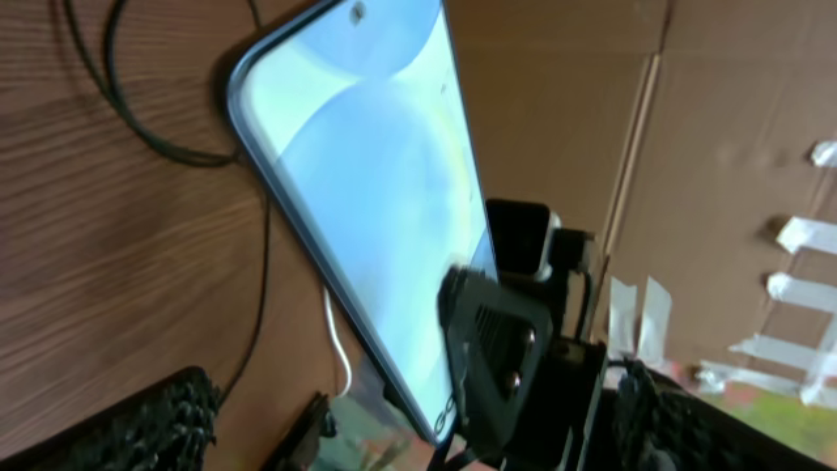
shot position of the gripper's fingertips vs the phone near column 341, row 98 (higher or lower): lower
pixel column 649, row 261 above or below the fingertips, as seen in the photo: above
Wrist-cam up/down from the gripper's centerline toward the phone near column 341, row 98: up
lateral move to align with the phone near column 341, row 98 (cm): left: 1.5
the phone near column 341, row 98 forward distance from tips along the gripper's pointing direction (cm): 2.2
